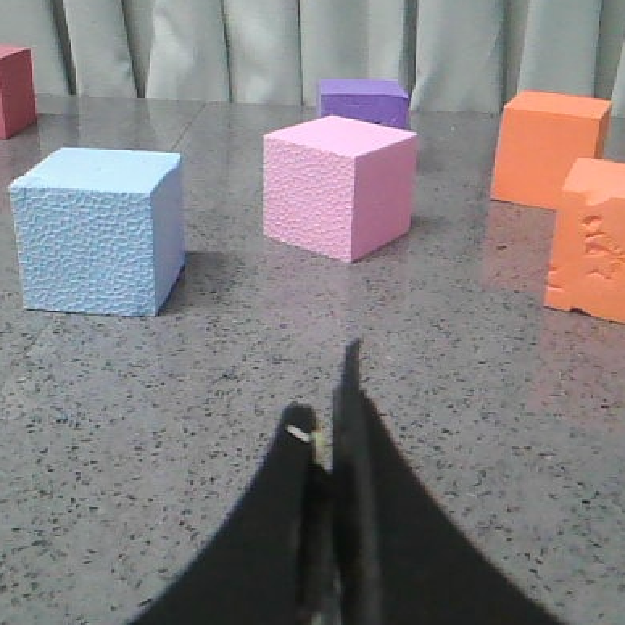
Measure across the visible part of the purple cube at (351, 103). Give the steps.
Real span: about 6.1 cm
Opposite edges: (318, 103), (408, 103)
Span in pixels = 408 - 318 = 90 px
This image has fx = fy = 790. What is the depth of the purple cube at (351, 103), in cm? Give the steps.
Distance = focal length * real span / span in pixels = 790 * 6.1 / 90 = 53.5 cm
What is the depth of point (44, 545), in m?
0.23
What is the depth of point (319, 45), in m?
0.74
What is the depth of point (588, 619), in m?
0.21
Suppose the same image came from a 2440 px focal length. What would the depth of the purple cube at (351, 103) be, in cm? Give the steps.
Distance = focal length * real span / span in pixels = 2440 * 6.1 / 90 = 165.4 cm
